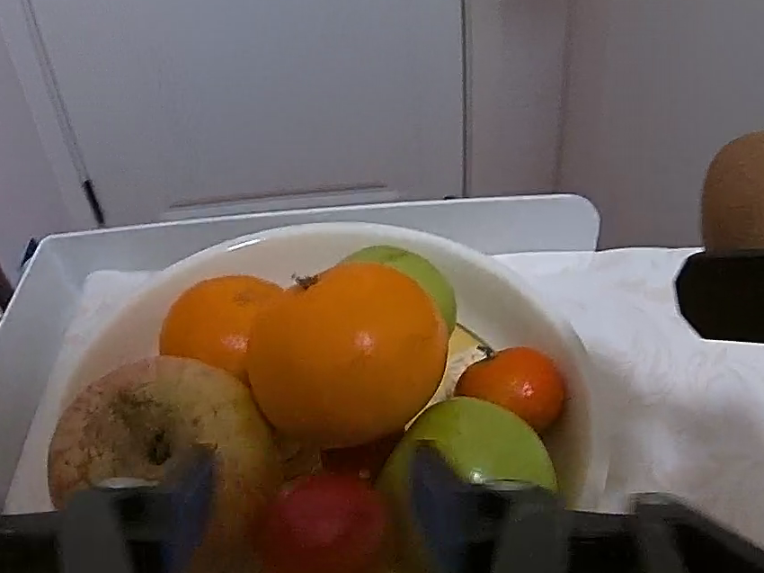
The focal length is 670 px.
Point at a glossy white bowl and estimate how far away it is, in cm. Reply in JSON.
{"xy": [499, 307], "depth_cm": 26.7}
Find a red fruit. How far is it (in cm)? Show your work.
Pixel: (324, 531)
Edges: (262, 519), (384, 538)
Size in pixels = √((384 - 262)² + (538 - 519)²) = 123 px
Physical size ≈ 3.4 cm
Distance from the camera = focal length × physical size / size in pixels = 670 × 3.4 / 123 = 18.5 cm
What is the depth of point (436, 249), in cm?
28.2
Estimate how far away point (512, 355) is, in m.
0.228
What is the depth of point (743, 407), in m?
0.239
